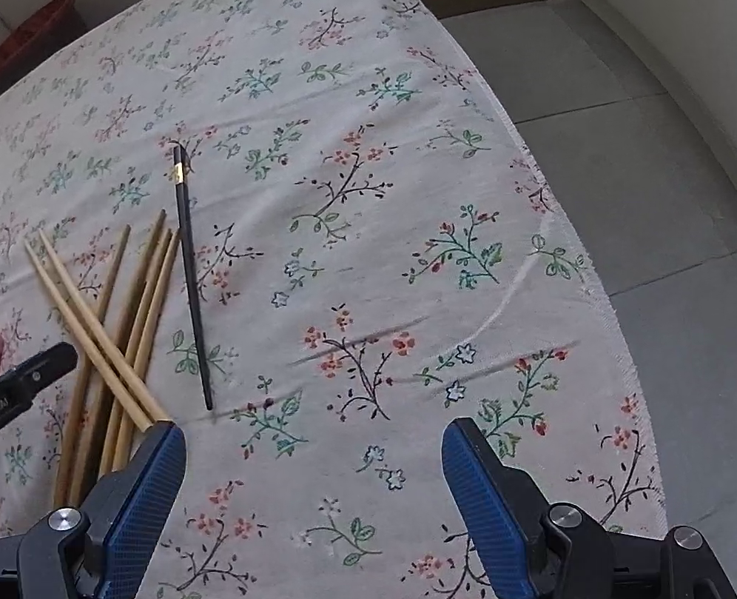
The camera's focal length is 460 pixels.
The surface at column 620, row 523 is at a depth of 0.16 m.
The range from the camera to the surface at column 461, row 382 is 0.20 m.
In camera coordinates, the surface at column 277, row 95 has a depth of 0.30 m.
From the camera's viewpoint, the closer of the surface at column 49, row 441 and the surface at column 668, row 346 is the surface at column 49, row 441.
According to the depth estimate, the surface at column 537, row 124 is 0.63 m from the camera.
